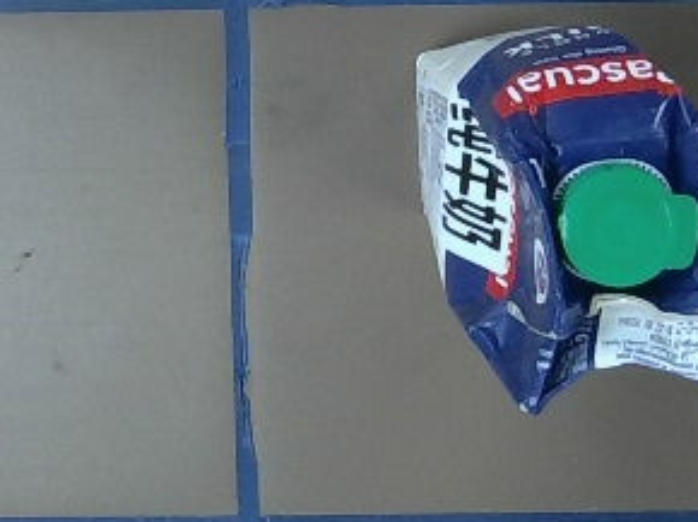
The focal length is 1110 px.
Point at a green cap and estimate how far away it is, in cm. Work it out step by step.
Pixel: (626, 232)
Edge pixels: (629, 162), (629, 287)
Size in pixels = 287 - 162 = 125 px
Actual size ≈ 3.2 cm
Distance from the camera = focal length · actual size / size in pixels = 1110 · 3.2 / 125 = 28.4 cm
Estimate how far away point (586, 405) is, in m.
0.495
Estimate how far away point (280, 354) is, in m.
0.491
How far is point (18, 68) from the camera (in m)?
0.465
